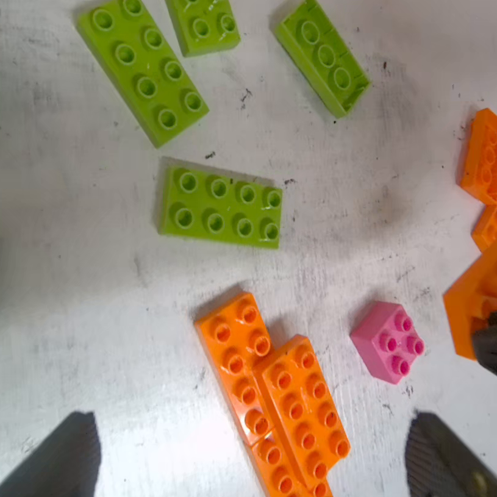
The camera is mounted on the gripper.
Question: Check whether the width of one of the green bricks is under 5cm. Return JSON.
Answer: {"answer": true}

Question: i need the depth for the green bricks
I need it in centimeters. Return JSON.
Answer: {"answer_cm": 19.0}

